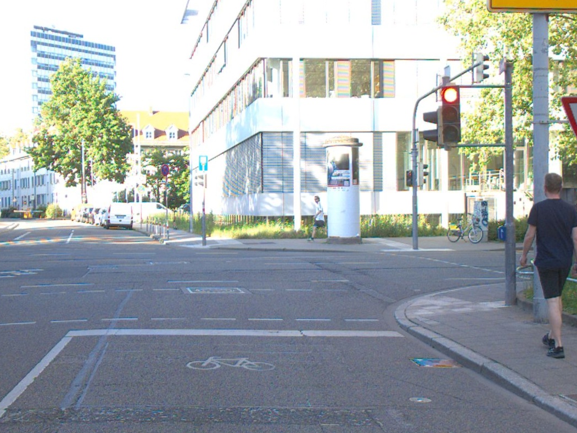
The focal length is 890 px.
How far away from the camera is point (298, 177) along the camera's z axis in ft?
142

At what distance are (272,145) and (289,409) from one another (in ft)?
133

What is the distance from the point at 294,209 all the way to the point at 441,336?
1434 inches

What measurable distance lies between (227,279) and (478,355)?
1001cm

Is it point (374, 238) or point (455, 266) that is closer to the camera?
point (455, 266)

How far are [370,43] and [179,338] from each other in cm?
3919

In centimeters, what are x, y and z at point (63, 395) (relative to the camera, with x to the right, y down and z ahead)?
(-188, 143, 736)

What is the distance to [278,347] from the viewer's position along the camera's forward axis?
10224 millimetres

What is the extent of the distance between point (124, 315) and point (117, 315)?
0.22 meters

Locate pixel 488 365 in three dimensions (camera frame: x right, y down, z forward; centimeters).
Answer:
(201, 143, 906)

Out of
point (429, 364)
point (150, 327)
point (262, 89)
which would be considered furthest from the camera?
point (262, 89)

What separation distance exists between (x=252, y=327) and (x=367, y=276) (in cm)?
843

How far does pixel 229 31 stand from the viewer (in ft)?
196

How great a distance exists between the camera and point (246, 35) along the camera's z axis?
52.7 meters

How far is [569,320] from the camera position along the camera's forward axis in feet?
31.1

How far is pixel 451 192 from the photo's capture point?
160ft

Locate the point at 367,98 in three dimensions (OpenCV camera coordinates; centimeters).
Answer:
(424, -605, 4802)

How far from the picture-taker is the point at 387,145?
159 ft

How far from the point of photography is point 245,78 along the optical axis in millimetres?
52604

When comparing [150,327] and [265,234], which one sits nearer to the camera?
[150,327]

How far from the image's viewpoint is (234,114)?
194ft

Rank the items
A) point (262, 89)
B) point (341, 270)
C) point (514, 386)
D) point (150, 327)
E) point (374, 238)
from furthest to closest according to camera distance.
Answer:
point (262, 89)
point (374, 238)
point (341, 270)
point (150, 327)
point (514, 386)

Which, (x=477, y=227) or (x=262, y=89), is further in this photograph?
(x=262, y=89)
